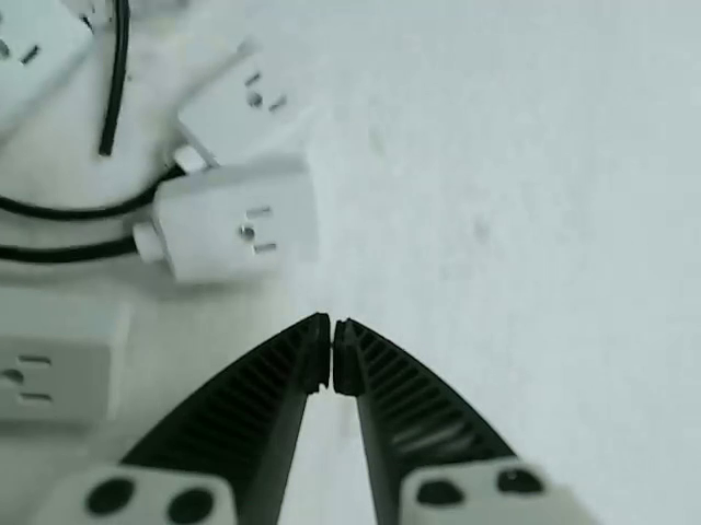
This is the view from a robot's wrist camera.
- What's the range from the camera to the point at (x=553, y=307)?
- Approximately 19.6 cm.
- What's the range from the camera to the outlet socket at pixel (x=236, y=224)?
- Approximately 14.2 cm.
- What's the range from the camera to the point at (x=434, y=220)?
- Approximately 19.2 cm.
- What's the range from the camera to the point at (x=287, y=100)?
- Approximately 16.2 cm.
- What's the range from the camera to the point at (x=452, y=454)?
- Approximately 8.3 cm.
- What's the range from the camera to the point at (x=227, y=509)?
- Approximately 7.0 cm.
